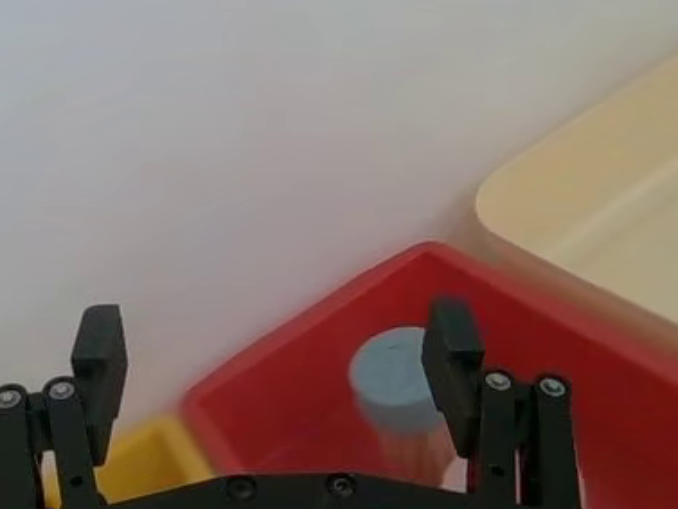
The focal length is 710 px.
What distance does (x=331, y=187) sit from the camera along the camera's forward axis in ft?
1.327

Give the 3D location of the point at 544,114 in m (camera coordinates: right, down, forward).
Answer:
(0.138, -0.095, 0.498)

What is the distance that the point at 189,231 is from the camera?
35.6 centimetres

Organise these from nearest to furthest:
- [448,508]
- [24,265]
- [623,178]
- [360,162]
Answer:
[448,508]
[24,265]
[360,162]
[623,178]

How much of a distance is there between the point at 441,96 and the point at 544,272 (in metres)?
0.127

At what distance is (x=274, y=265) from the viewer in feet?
1.295

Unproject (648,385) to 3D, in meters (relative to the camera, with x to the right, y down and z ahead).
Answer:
(0.130, 0.055, 0.315)

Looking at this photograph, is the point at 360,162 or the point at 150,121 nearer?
the point at 150,121

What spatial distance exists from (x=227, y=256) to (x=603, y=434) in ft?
0.675

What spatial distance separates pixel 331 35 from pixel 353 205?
0.098 m

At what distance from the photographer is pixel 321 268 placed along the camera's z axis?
0.416 m

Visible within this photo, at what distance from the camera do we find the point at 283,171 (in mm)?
382

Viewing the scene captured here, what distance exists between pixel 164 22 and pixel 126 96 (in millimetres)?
38

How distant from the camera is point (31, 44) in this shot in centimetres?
28.3

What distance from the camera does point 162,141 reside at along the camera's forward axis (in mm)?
333

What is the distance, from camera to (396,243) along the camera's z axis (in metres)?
0.447

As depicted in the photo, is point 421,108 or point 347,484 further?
point 421,108

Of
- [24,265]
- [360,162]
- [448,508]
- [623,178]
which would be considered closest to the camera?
[448,508]

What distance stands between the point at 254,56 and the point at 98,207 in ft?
0.355

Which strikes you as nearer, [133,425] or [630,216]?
[133,425]

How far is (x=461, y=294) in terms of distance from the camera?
415mm

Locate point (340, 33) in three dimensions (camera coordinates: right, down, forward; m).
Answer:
(0.000, -0.118, 0.378)

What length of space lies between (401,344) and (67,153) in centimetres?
17.9
